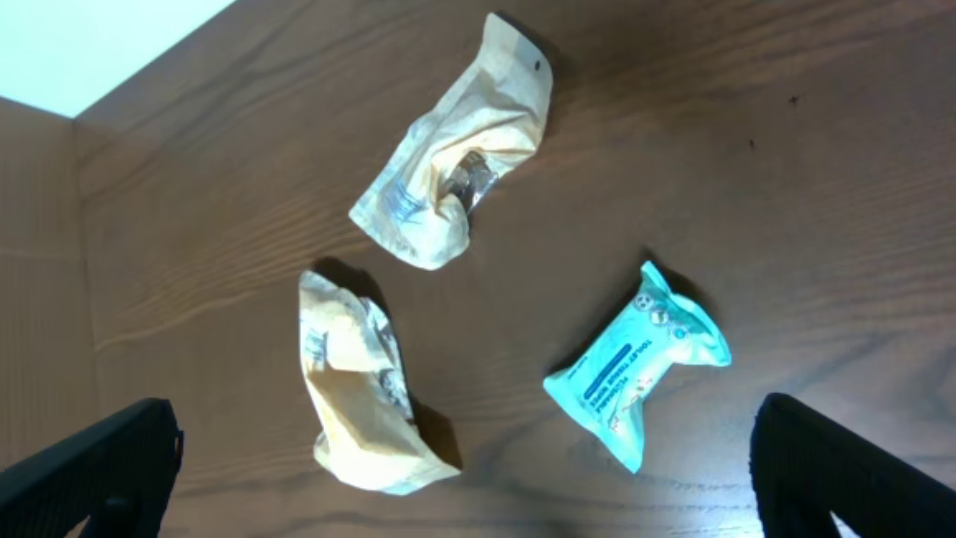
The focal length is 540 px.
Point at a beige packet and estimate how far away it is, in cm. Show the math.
Position in the image: (370, 448)
Edges: (300, 280), (400, 494)
Span in the image = √((400 − 300)² + (494 − 280)²) = 236 px
Real span ≈ 20.6 cm
Depth = focal length × real span / span in the image = 540 × 20.6 / 236 = 47.1 cm
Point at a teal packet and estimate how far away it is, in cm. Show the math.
Position in the image: (664, 332)
Edges: (588, 427), (695, 304)
Span in the image = √((695 − 588)² + (427 − 304)²) = 163 px
Real span ≈ 11.1 cm
Depth = focal length × real span / span in the image = 540 × 11.1 / 163 = 36.8 cm
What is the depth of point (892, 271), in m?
0.33
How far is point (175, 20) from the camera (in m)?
0.65
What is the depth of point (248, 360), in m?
0.57
